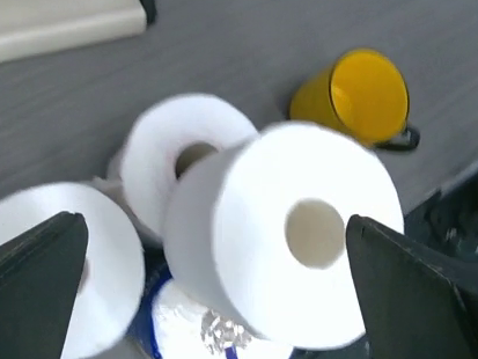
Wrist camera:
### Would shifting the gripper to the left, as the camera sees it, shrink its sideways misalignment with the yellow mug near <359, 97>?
no

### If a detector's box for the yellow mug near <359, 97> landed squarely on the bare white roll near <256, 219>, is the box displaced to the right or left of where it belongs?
left

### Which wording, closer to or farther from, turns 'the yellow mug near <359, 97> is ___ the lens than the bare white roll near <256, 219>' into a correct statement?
farther from

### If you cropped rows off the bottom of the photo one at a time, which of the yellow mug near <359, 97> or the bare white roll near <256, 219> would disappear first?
the bare white roll

